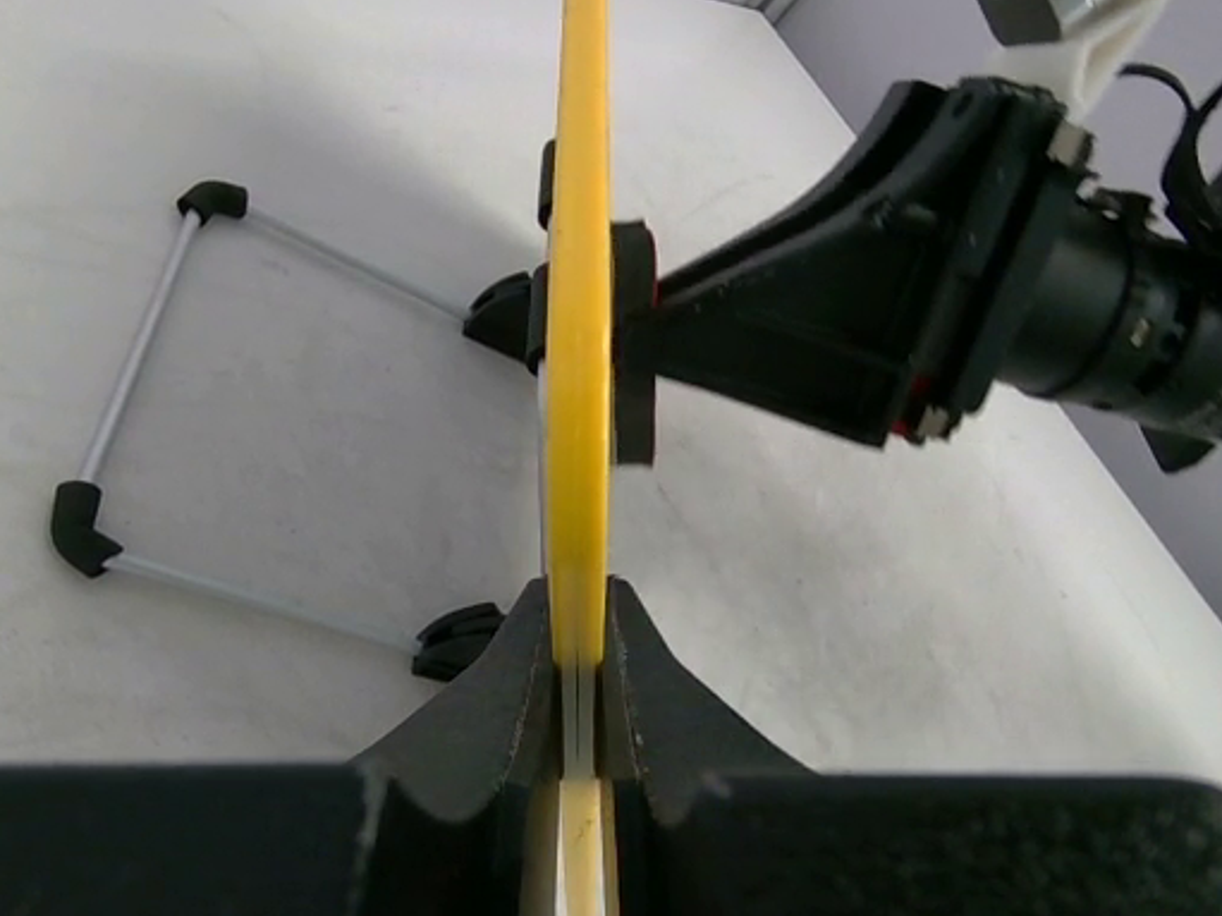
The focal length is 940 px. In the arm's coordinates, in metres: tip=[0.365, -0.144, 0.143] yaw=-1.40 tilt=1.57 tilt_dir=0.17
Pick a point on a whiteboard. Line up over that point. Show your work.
Whiteboard: at (582, 264)
Spot straight below the gripper: (294, 836)
Error right in the picture ≈ -0.039 m, ignoring height (the point only appears right of the landing spot because of the viewpoint)
Error up in the picture ≈ -0.007 m, ignoring height (the point only appears above the landing spot because of the viewpoint)
Picture right, in the arm's axes = (cos(yaw), sin(yaw)) = (cos(-1.40), sin(-1.40)) = (0.170, -0.985)
Picture up, in the arm's axes = (-sin(yaw), cos(yaw)) = (0.985, 0.170)
Move = error right × picture right + error up × picture up = -0.039 × (0.170, -0.985) + (-0.007) × (0.985, 0.170) = (-0.014, 0.037) m
New position = tip + move = (0.365, -0.144) + (-0.014, 0.037) = (0.351, -0.107) m
Distance to move = √((-0.014)² + 0.037²) = 0.040 m
Lined up before the move (within 0.02 m)? 0.040 ≥ 0.02, so no
